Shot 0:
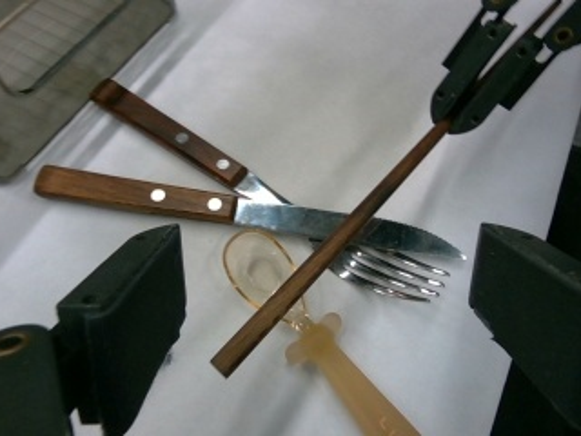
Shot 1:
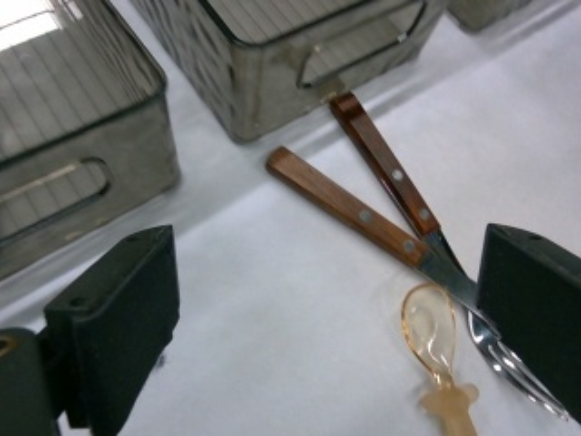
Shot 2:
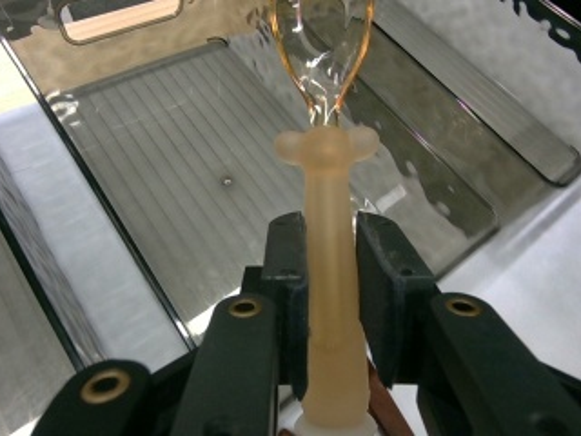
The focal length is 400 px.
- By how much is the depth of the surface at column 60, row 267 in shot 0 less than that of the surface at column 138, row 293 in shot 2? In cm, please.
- 4.2 cm.
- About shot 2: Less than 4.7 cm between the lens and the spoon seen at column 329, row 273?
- No.
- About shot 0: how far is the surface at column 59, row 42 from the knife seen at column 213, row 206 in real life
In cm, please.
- 10.5 cm.
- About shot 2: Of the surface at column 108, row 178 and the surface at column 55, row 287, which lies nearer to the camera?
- The surface at column 55, row 287.
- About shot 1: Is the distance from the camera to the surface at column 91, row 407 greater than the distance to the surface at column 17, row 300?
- No.
